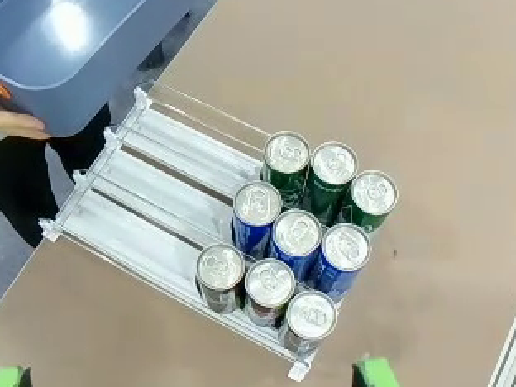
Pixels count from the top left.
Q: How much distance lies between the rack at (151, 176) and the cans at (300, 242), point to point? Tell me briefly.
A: Close to 26.3 cm.
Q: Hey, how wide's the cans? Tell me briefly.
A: Probably around 4.8 cm.
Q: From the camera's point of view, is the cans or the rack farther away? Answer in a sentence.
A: It's the rack.
